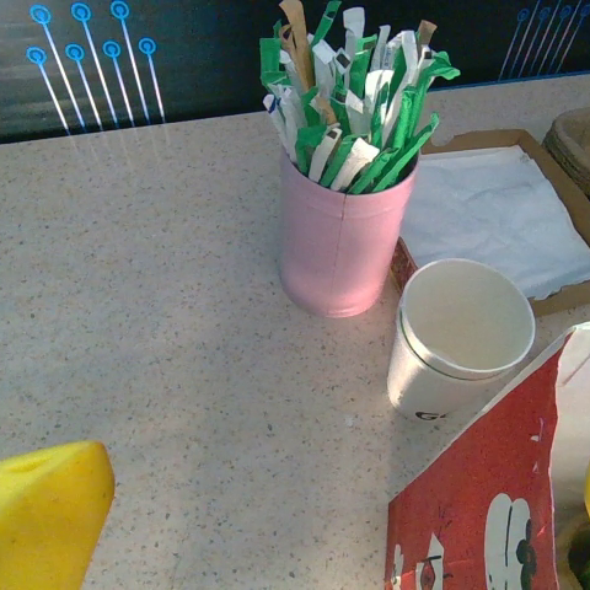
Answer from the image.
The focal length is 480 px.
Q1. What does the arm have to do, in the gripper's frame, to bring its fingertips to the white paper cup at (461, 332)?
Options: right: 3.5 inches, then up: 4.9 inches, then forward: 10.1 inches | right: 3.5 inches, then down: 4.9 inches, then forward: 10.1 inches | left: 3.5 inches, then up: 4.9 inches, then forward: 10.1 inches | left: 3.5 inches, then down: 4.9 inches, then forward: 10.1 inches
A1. right: 3.5 inches, then down: 4.9 inches, then forward: 10.1 inches

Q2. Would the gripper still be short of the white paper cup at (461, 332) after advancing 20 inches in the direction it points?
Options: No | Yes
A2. No

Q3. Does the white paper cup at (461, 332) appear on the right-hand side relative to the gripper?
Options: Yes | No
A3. Yes

